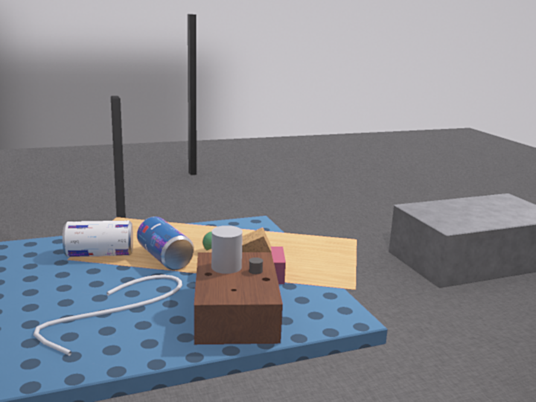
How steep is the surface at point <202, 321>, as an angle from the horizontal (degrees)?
90 degrees
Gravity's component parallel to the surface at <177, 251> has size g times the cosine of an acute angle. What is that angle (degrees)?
0 degrees
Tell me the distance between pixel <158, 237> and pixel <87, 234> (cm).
13 centimeters
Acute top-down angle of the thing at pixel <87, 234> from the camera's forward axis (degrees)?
81 degrees
